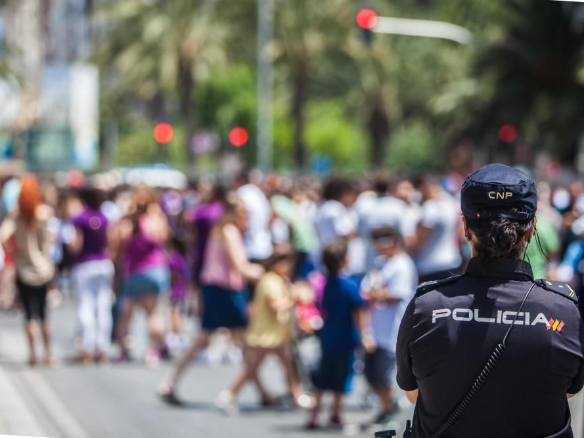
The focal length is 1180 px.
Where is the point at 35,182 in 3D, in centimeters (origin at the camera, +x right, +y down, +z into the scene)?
(-254, -36, 1171)

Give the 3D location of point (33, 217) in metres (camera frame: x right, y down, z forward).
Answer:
(-2.53, -0.02, 11.60)

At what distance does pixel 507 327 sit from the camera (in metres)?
3.00

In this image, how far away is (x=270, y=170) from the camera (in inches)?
2179

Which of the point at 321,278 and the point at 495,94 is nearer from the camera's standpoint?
the point at 321,278

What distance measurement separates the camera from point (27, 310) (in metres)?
11.7

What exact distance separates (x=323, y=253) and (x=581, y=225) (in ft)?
11.6

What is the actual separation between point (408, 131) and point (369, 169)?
469 inches

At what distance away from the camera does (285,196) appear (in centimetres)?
1531

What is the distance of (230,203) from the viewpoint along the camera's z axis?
32.4 ft

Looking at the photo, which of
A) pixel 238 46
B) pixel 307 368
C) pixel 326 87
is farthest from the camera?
pixel 326 87

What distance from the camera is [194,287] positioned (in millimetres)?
14405

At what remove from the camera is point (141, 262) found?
1180 centimetres

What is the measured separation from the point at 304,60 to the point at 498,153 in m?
12.3

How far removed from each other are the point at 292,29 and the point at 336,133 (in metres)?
28.8

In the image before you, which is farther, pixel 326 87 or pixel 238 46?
pixel 326 87

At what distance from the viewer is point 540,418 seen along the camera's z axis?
119 inches

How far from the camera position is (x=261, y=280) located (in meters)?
9.43

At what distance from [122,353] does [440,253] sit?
372cm

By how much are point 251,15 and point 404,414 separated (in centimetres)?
3093

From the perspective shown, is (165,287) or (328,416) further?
(165,287)

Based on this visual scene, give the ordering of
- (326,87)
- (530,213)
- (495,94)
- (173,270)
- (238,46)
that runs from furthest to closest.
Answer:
(326,87) > (238,46) > (495,94) > (173,270) > (530,213)

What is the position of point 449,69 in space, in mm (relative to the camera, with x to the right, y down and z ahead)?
(6282, -5993, 47249)
